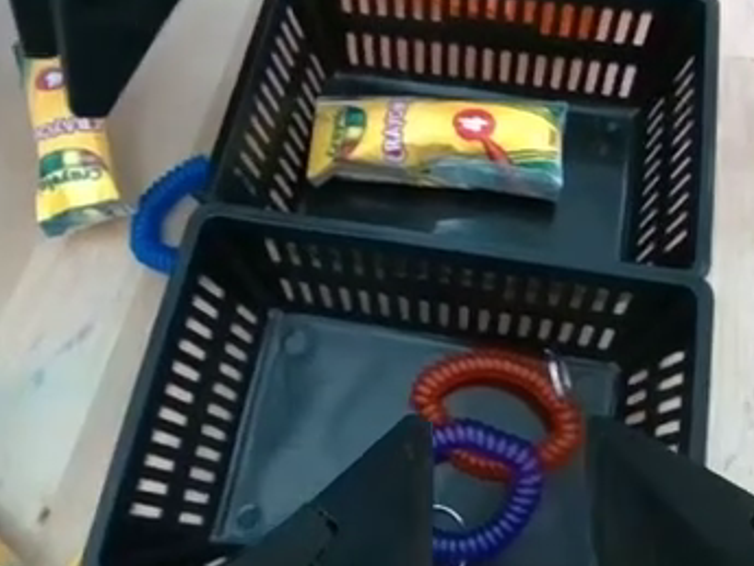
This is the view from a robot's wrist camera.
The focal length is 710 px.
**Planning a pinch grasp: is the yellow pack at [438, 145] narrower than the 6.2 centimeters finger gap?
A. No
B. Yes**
B. Yes

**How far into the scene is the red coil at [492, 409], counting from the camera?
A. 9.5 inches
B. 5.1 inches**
A. 9.5 inches

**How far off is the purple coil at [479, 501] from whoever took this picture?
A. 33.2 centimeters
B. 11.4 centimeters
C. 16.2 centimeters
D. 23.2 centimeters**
D. 23.2 centimeters

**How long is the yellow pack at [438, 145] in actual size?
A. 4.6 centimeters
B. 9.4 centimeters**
B. 9.4 centimeters

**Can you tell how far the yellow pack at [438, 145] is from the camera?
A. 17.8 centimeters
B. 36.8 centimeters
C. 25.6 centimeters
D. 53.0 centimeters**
C. 25.6 centimeters

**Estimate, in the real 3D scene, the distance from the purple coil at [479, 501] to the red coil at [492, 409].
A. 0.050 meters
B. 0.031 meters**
B. 0.031 meters

